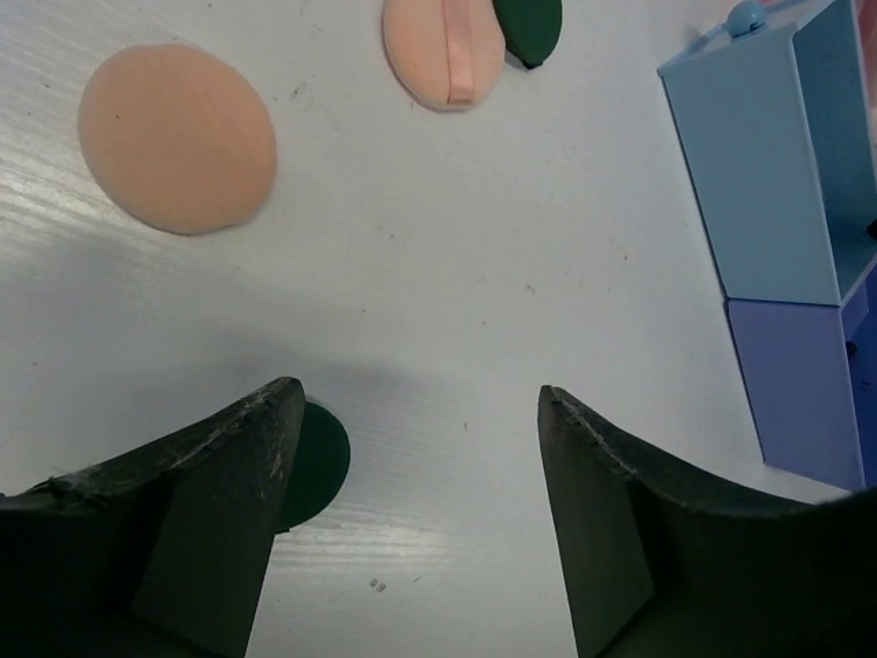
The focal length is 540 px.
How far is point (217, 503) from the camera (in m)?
0.095
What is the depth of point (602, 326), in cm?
31.1
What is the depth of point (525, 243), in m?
0.271
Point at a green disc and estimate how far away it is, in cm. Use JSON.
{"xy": [321, 465], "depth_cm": 21.7}
